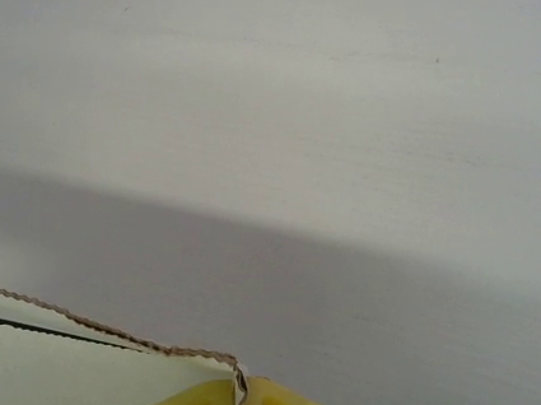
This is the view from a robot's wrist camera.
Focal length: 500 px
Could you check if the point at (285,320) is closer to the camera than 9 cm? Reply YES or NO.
NO
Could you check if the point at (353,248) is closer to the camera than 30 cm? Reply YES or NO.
YES
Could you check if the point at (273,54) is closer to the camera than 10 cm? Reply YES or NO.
NO
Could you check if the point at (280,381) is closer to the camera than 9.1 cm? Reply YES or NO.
NO
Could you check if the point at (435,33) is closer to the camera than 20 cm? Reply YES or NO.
NO
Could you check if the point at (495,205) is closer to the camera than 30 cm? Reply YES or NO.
YES
